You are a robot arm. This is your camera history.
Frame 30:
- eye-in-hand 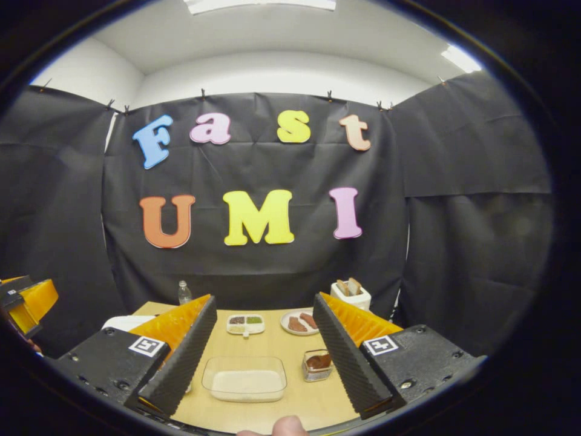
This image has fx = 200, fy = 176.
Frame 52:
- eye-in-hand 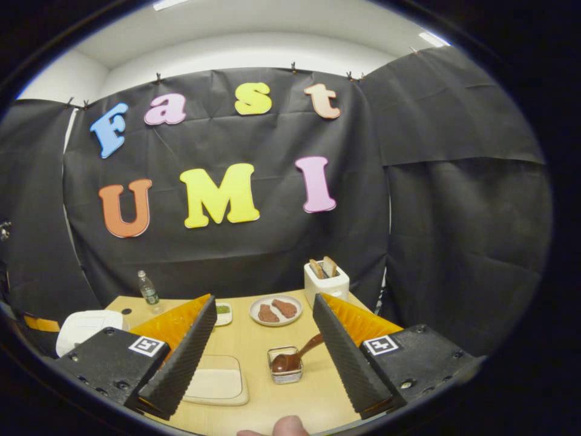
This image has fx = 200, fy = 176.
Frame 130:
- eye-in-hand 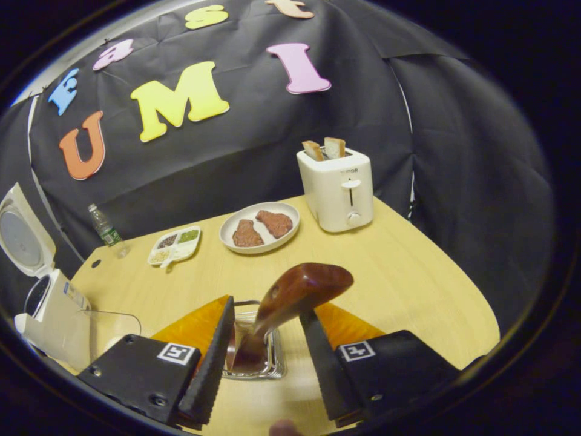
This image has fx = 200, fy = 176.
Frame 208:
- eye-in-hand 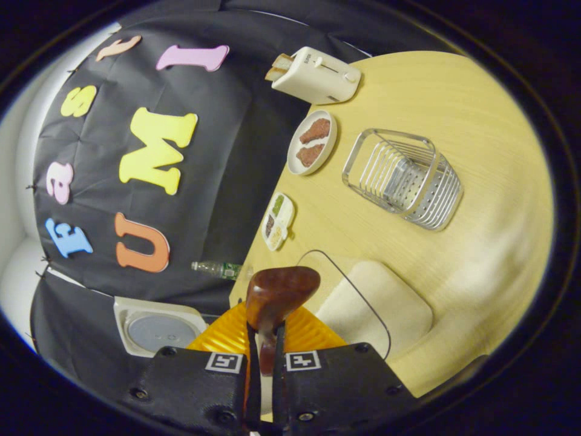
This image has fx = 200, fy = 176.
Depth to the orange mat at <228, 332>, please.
Close to 0.083 meters.
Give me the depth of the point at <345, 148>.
It's 0.377 meters away.
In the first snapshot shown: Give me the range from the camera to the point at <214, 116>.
Roughly 0.947 meters from the viewpoint.
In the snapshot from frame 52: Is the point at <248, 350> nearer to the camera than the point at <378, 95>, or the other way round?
The closer one is the point at <248, 350>.
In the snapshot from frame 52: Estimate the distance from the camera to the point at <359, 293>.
1.064 meters from the camera.
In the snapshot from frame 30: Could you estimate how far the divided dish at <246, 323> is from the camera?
Around 0.702 meters.
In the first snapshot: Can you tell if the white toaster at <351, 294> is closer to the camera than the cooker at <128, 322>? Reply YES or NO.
NO.
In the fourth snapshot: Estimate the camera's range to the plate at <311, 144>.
I'd estimate 0.488 meters.
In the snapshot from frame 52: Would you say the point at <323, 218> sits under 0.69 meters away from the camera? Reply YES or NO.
NO.
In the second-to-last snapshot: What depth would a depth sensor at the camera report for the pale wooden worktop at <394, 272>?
Maybe 0.276 meters.
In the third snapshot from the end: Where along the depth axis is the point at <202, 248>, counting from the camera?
It's roughly 0.818 meters from the lens.
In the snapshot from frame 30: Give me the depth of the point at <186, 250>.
I'd say 0.879 meters.
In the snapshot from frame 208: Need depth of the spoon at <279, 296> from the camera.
Roughly 0.074 meters.
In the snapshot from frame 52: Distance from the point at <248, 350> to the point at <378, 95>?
1.613 meters or so.
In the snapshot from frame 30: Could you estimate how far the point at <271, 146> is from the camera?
Close to 1.019 meters.
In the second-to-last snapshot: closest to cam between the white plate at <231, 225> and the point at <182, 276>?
The point at <182, 276> is nearer.
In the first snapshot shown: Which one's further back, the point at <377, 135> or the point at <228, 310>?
The point at <377, 135>, by depth.
